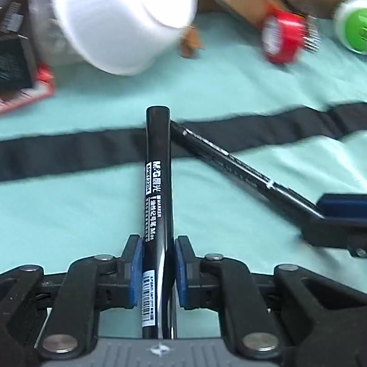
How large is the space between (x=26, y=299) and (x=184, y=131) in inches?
6.14

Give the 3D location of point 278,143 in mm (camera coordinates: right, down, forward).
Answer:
(65, -27, 227)

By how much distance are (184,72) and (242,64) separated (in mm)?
54

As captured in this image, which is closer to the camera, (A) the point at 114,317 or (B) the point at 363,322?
(B) the point at 363,322

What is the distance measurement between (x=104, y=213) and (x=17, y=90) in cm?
10.4

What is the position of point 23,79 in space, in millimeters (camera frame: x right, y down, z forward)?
(-104, -67, 196)

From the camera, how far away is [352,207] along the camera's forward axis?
0.528ft

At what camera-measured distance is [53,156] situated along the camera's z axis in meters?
0.199

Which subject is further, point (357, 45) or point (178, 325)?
point (357, 45)

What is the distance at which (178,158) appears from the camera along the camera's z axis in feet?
0.689

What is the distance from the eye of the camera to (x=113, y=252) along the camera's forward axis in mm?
170

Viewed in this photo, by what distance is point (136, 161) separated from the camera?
0.204m

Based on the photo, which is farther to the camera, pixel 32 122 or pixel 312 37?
pixel 312 37

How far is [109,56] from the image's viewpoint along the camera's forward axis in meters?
0.213

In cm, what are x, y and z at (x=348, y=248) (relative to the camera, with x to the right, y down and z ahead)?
(8.2, 3.3, 15.3)

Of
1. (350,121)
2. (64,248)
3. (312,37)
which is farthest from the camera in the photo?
(312,37)

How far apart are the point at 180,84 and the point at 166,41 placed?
0.139ft

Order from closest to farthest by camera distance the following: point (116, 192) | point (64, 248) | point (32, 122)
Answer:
point (64, 248)
point (116, 192)
point (32, 122)

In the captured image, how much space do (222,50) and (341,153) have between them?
139mm

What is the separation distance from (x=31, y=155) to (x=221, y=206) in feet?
0.394

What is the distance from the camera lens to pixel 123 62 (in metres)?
0.222

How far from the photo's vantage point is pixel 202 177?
0.204 meters

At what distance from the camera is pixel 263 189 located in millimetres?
194
